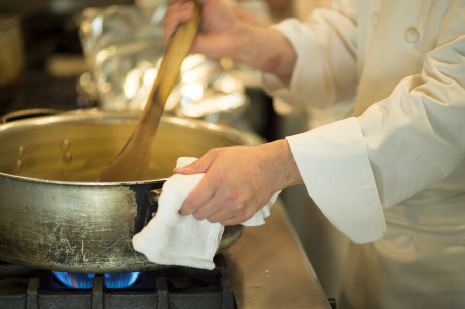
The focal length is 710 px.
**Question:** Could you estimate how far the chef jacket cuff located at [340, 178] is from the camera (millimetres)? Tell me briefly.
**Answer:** About 806 mm.

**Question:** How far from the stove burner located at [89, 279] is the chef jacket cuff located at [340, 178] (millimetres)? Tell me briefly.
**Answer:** About 331 mm apart.

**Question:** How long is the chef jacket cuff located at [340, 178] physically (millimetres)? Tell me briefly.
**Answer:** Roughly 142 mm.

